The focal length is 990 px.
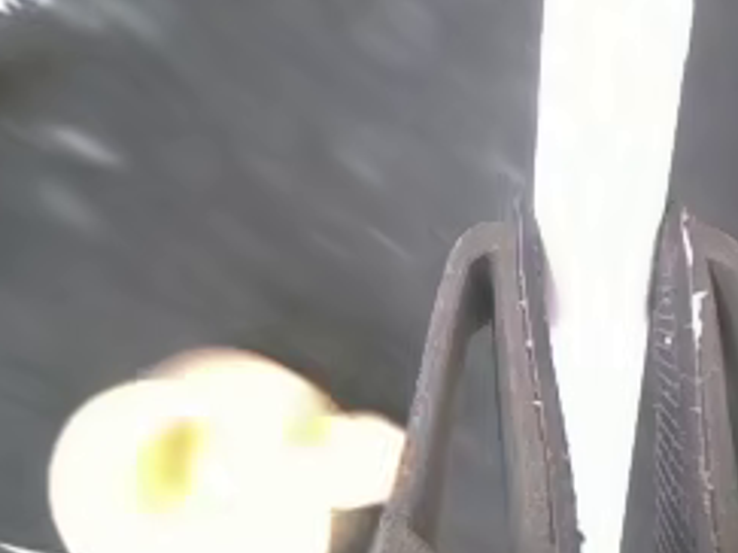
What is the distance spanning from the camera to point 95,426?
228mm

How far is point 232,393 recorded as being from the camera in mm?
223

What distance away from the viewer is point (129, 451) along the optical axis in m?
0.225

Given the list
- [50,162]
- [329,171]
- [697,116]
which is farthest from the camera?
[50,162]

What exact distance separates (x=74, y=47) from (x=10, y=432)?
0.337ft

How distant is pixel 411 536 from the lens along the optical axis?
8.4cm

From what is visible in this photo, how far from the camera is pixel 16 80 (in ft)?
0.848

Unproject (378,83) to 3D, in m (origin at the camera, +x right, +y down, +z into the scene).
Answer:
(0.003, -0.044, 0.230)

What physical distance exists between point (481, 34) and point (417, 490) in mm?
152

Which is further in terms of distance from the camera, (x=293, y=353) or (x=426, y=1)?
(x=293, y=353)

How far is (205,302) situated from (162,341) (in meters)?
0.016

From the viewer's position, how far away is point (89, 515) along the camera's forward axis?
0.230 meters

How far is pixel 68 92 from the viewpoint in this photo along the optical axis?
0.255 metres

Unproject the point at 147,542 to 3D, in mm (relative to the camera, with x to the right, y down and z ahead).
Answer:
(-48, 59, 228)

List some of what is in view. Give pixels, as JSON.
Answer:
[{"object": "long white marker pen", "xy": [615, 10]}]

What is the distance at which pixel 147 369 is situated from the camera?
0.262 meters

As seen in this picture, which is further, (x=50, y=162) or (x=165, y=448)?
(x=50, y=162)
